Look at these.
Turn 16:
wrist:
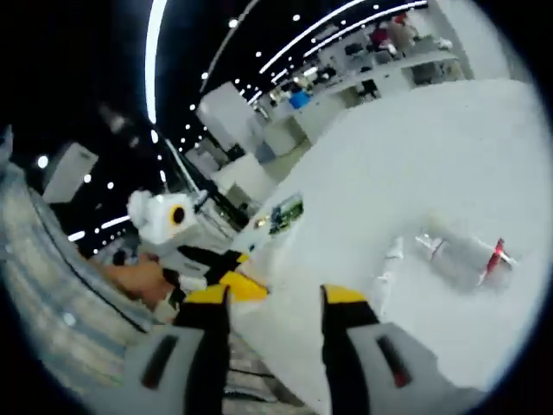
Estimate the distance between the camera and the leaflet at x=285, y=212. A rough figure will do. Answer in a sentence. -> Judging by eye, the leaflet at x=285, y=212 is 0.53 metres from the camera.
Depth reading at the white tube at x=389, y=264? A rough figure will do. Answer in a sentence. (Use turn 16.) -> Judging by eye, the white tube at x=389, y=264 is 0.19 metres from the camera.
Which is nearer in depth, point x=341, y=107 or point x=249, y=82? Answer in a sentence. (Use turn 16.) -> Of point x=341, y=107 and point x=249, y=82, the camera is closer to point x=341, y=107.
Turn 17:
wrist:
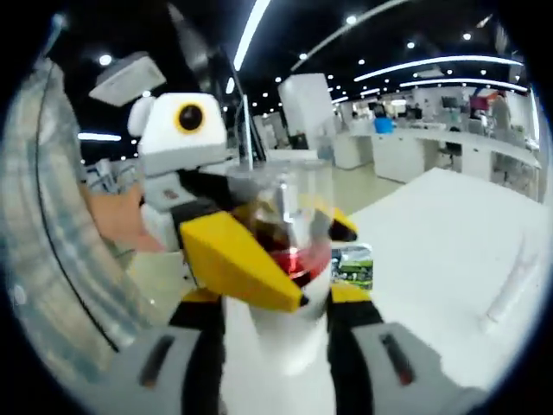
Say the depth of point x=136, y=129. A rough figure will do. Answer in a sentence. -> In this image, the depth of point x=136, y=129 is roughly 0.11 metres.
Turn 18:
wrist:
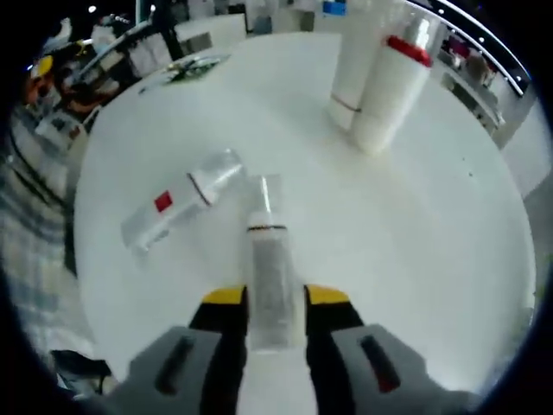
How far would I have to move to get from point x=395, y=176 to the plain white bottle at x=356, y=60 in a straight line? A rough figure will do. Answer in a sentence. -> The distance of point x=395, y=176 from the plain white bottle at x=356, y=60 is about 0.12 metres.
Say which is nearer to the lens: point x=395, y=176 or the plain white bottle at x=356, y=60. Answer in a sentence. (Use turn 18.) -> Out of point x=395, y=176 and the plain white bottle at x=356, y=60, closest to the camera is the plain white bottle at x=356, y=60.
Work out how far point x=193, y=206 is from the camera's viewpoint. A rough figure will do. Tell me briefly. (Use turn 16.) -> The range from the camera to point x=193, y=206 is 0.61 metres.
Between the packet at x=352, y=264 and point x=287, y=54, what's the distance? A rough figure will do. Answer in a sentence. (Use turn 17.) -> Taking depth into account, the packet at x=352, y=264 and point x=287, y=54 are 4.29 metres apart.
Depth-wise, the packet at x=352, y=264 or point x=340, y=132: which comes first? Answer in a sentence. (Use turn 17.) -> Of the packet at x=352, y=264 and point x=340, y=132, the camera is closer to the packet at x=352, y=264.
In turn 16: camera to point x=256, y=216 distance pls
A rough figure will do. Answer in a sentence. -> The estimated depth of point x=256, y=216 from the camera is 0.65 metres.
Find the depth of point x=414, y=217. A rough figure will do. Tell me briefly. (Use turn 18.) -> The camera's distance to point x=414, y=217 comes out to 0.14 metres.
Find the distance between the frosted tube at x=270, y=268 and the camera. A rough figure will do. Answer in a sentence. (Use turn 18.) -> From the lens, the frosted tube at x=270, y=268 is about 0.10 metres away.
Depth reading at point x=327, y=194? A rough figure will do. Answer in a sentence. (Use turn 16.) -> Judging by eye, point x=327, y=194 is 0.45 metres from the camera.
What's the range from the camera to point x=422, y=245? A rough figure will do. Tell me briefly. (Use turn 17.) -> The picture puts point x=422, y=245 at a depth of 0.32 metres.
